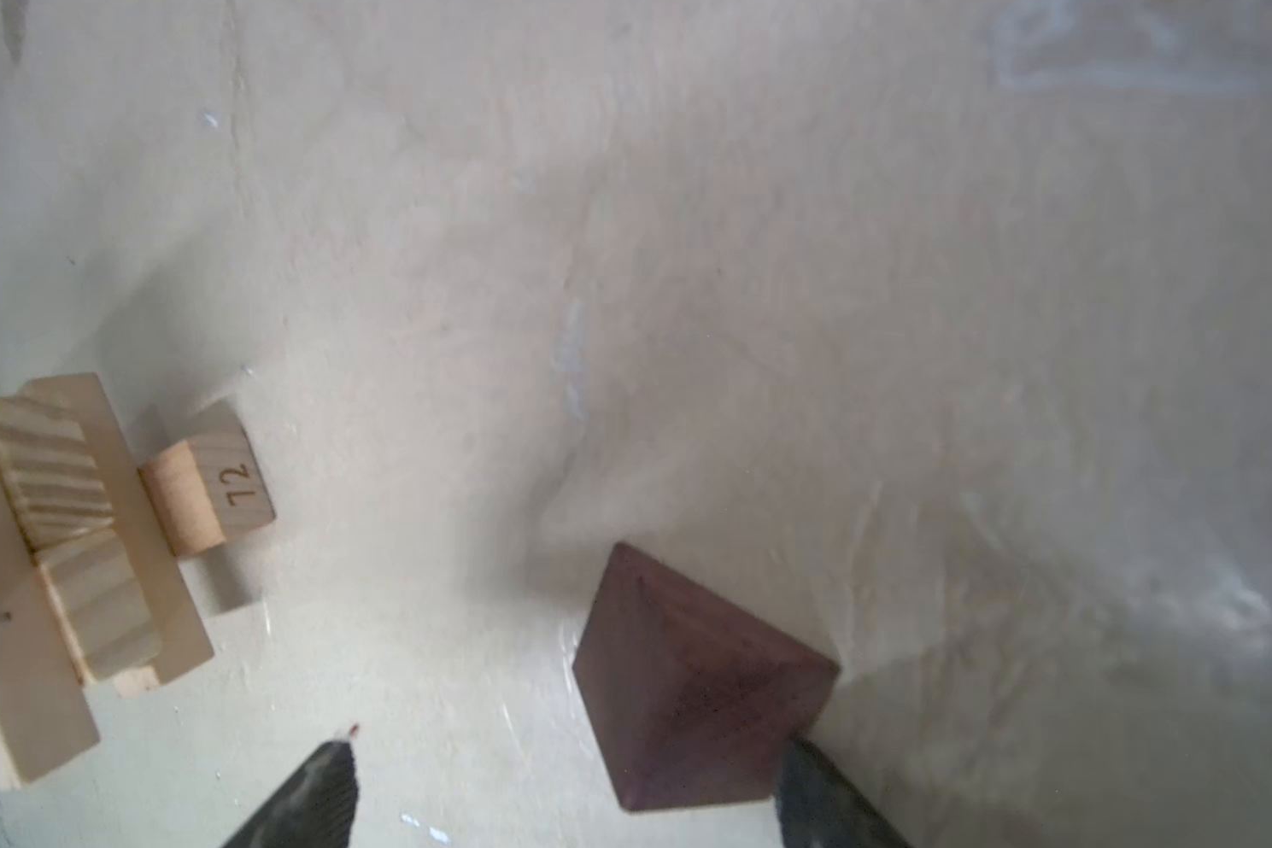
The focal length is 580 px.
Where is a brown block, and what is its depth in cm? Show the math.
Pixel: (699, 686)
Opposite edges: (619, 801), (732, 603)
Span in the image = √((732 − 619)² + (801 − 603)²) = 228 px
Real span ≈ 3.7 cm
Distance = focal length × real span / span in the image = 580 × 3.7 / 228 = 9.4 cm
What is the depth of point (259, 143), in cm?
12.4
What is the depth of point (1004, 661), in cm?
7.9
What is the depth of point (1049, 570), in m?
0.07
